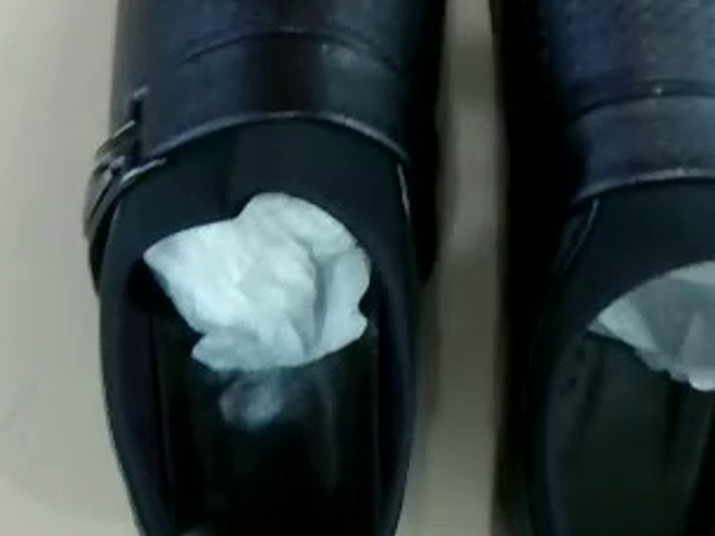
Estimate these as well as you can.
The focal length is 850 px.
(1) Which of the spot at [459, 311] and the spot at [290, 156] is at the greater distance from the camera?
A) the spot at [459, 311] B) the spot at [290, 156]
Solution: A
